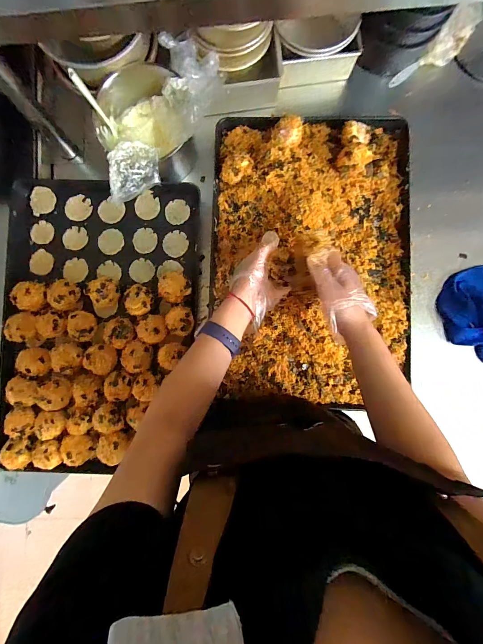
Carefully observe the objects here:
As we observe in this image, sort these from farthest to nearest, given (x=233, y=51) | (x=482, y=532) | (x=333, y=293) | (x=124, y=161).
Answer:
(x=233, y=51)
(x=124, y=161)
(x=333, y=293)
(x=482, y=532)

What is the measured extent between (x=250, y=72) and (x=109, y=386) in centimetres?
70.1

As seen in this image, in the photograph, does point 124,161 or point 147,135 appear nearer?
point 124,161

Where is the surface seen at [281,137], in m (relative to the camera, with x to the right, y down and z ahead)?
(0.078, -0.377, 0.616)

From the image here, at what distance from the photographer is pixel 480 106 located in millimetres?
759

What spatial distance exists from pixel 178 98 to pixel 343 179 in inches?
14.31

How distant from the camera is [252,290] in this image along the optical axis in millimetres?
481

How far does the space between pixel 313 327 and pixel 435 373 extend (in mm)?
1691

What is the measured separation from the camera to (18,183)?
0.607 m

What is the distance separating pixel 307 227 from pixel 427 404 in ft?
6.097

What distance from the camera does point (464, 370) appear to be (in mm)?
1775

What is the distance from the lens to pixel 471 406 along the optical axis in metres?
1.814

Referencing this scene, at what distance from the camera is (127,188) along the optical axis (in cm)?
54.8

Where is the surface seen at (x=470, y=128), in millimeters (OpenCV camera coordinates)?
(573, -491, 800)

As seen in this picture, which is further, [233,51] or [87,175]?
[87,175]

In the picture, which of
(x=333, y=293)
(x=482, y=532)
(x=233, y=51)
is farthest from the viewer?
(x=233, y=51)

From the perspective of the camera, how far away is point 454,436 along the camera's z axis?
1961 mm

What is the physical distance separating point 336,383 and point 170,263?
1.363 feet

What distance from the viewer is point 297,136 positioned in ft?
2.013

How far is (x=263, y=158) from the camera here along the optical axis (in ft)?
1.973

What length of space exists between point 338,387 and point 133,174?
560 mm

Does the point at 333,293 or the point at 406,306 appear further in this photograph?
the point at 406,306

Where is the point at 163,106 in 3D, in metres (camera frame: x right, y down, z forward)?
(-0.155, -0.426, 0.577)
